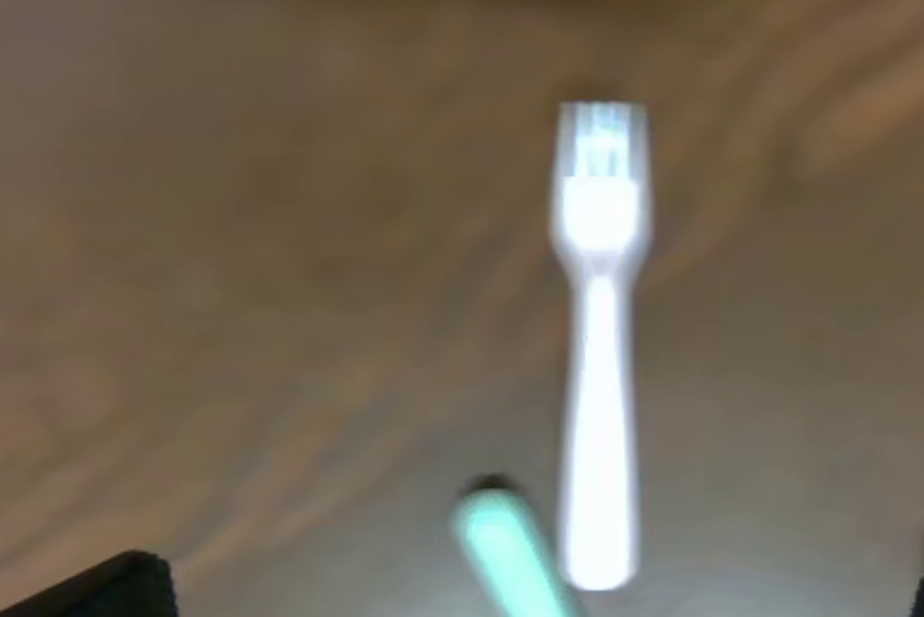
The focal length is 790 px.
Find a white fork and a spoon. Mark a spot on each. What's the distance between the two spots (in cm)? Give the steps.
White fork: pixel (603, 131), depth ≈ 25.8 cm
Spoon: pixel (497, 523), depth ≈ 26.9 cm
Difference in the image plane ≈ 13.6 cm
Depth difference = 26.9 - 25.8 = 1.1 cm
Straight-line distance = √(difference in the image plane² + depth difference²) = √(13.6² + 1.1²) = 13.6 cm
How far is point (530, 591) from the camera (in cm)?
27.2
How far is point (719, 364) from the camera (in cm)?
26.4
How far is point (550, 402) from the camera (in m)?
0.267
